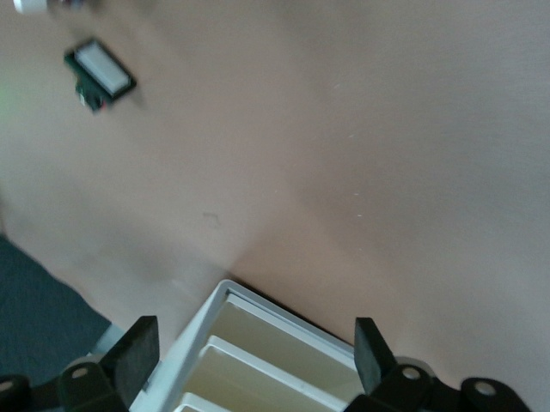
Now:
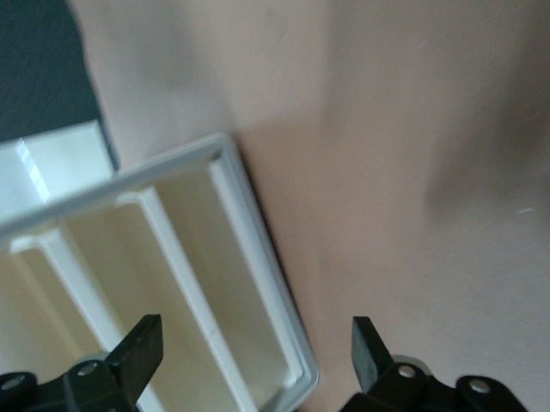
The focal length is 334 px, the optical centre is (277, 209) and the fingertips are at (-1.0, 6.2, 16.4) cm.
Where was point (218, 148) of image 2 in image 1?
[226, 288]
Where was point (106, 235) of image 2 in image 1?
[207, 379]
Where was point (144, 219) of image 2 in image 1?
[219, 353]
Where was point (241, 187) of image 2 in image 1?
[251, 298]
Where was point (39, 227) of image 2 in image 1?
[177, 398]
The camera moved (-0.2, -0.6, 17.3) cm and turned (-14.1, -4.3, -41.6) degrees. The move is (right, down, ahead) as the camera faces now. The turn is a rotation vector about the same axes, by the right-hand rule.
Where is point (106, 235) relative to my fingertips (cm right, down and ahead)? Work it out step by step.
Same point in image 1: (207, 379)
Lens distortion: small
Corrected for the turn = (207, 379) rotated by (14.1, 4.3, 41.6) degrees = (175, 218)
Parallax in x = 175 - 106 = 69 px
Pixels from centre = 175 - 277 = -102 px
Depth = (focal length · move right - pixels from centre · move ahead) / parallax = (334 · (-0.2) - (-102) · 17.3) / 69 = (-66.8 - (-1764.6)) / 69 = 1697.8 / 69 = 24.6 cm
Right of the camera ≈ -12.8 cm
Down from the camera ≈ 1.9 cm
Offset = (right, down, depth) - fingertips = (-12.8, 1.9, 24.6) - (-1.0, 6.2, 16.4) = (-11.8, -4.3, 8.2) cm
Between the fingers? no
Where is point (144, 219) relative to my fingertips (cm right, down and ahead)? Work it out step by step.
Same point in image 1: (219, 353)
Lens distortion: small
Corrected for the turn = (219, 353) rotated by (14.1, 4.3, 41.6) degrees = (197, 209)
Parallax in x = 197 - 144 = 53 px
Pixels from centre = 197 - 277 = -80 px
Depth = (focal length · move right - pixels from centre · move ahead) / parallax = (334 · (-0.2) - (-80) · 17.3) / 53 = (-66.8 - (-1384)) / 53 = 1317.2 / 53 = 24.9 cm
Right of the camera = (x - centre x) · depth / focal length = (144 - 277) · 24.9 / 334 = -9.9 cm
Down from the camera = (y - centre y) · depth / focal length = (219 - 209) · 24.9 / 334 = 0.7 cm
Offset = (right, down, depth) - fingertips = (-9.9, 0.7, 24.9) - (-1.0, 6.2, 16.4) = (-8.9, -5.5, 8.5) cm
Between the fingers? no
